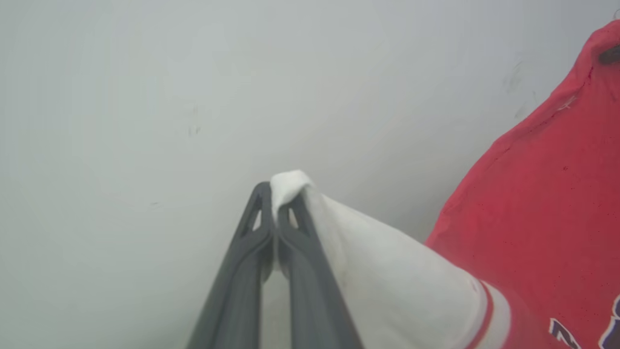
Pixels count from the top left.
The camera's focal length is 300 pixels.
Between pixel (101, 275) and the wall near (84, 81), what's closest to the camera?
wall near (84, 81)
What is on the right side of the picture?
It is a piece of red fabric, which looks like a garment.
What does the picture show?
A dark gripper pinches a piece of white fabric with a red stripe, next to red fabric and in front of a plain, pale grey surface.
